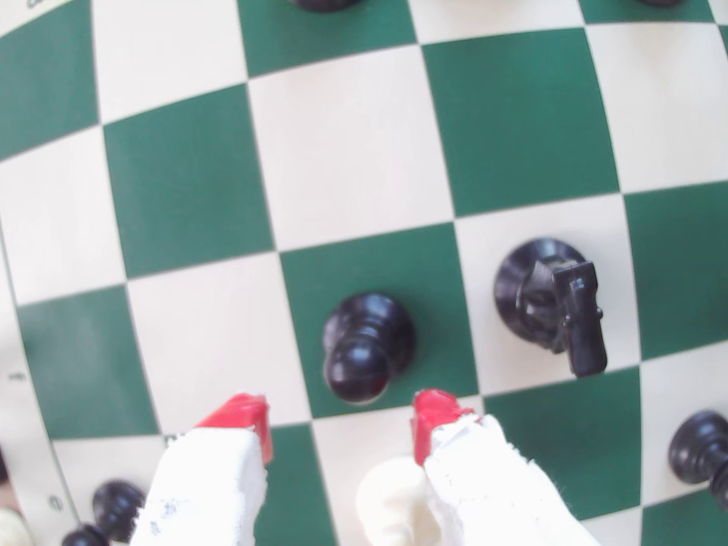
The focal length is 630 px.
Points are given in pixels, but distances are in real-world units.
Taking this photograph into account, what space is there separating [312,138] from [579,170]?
0.057m

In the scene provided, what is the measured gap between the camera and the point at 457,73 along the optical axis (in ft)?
0.406

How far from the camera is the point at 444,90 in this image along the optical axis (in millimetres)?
125

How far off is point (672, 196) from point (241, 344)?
10.2 centimetres

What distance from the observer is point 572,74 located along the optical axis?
0.121m

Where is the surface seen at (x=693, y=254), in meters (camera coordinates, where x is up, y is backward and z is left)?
(0.005, -0.123, -0.074)

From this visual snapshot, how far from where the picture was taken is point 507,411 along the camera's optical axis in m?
0.131

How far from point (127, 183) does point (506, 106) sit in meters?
0.086

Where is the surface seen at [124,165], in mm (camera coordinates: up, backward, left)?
(25, -133, 55)

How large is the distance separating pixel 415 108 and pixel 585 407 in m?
0.075

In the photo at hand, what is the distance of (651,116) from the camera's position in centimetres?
12.0

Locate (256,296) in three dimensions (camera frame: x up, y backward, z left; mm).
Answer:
(-5, -133, 23)

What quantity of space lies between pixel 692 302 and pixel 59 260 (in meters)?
0.150

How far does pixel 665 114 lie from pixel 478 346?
6.8 cm

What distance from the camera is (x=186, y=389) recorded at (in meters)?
0.137

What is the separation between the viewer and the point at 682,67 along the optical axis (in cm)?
11.8

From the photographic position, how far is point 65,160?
0.441ft

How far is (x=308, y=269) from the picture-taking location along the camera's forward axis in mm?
132
